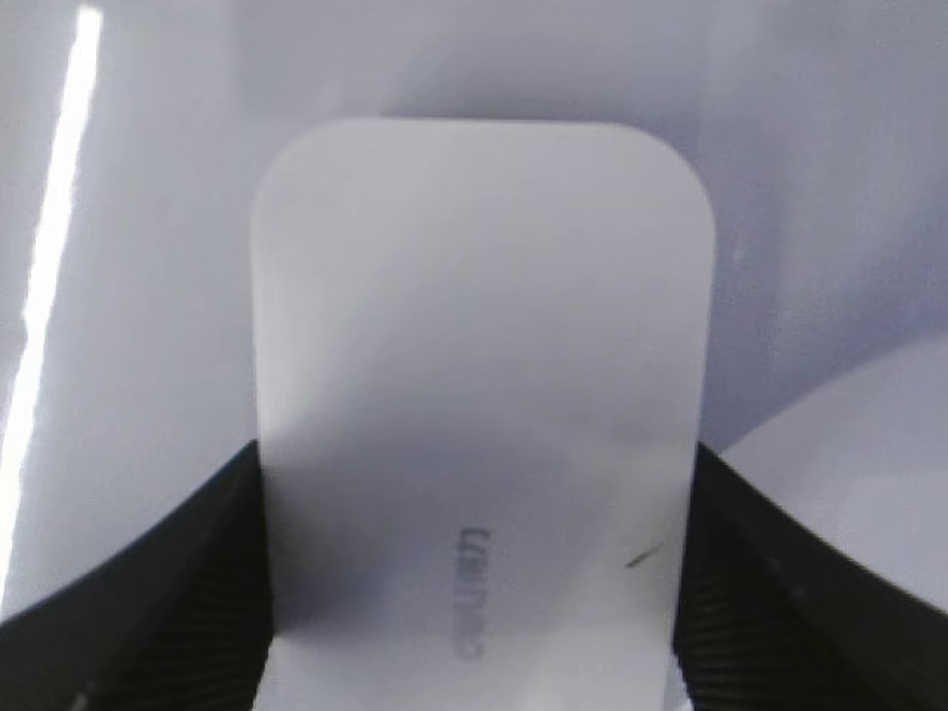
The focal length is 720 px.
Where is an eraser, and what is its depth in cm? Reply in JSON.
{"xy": [477, 430], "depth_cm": 10.1}
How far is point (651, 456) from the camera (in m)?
0.100
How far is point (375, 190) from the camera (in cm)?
9.2
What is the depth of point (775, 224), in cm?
11.7
